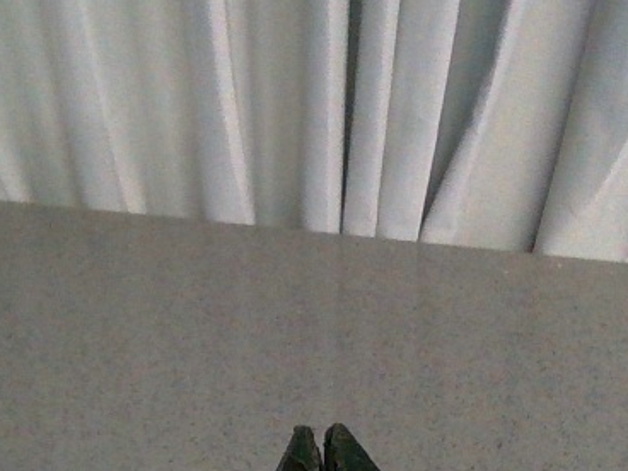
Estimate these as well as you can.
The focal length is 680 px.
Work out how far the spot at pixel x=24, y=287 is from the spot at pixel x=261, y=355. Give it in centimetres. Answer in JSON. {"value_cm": 23.2}
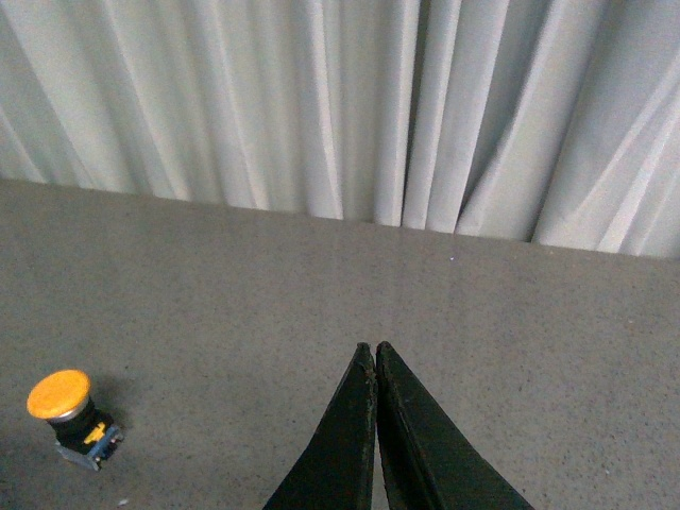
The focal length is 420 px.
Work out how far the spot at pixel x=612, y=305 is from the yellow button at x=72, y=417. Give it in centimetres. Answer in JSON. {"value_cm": 51.8}
